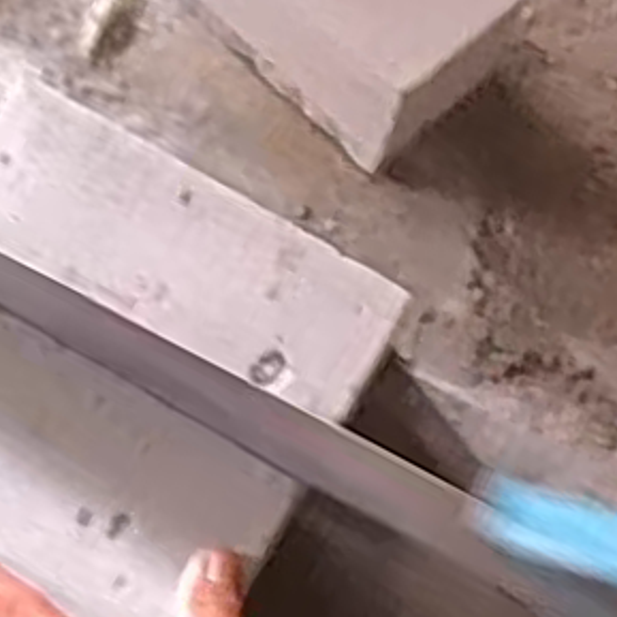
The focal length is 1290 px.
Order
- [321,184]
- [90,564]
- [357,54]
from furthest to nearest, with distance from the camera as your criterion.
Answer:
[321,184], [357,54], [90,564]

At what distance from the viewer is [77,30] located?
64.5 cm

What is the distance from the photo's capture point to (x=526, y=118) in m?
0.64

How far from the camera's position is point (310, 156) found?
630mm

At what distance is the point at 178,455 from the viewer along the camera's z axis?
507mm

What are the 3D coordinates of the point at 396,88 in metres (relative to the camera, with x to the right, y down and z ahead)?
(0.038, -0.096, 0.561)

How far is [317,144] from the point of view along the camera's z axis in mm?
633

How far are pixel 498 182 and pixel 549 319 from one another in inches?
2.85

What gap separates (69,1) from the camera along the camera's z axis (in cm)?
65.1

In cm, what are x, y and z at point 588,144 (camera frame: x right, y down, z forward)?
(14.0, -8.2, 64.3)

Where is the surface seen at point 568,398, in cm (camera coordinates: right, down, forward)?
(11.9, 4.0, 59.8)

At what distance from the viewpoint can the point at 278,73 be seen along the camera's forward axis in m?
0.63

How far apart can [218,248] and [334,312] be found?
0.06 metres

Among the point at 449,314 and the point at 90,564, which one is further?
the point at 449,314

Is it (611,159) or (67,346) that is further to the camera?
(611,159)

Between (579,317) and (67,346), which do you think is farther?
(579,317)

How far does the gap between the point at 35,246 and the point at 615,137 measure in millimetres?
296

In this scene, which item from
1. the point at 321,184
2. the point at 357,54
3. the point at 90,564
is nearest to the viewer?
the point at 90,564

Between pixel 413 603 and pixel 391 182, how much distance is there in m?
0.20

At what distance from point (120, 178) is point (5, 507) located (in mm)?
142

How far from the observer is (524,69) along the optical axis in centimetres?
65.2

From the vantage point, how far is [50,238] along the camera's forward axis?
0.53 meters

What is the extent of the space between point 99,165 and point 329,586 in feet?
0.67
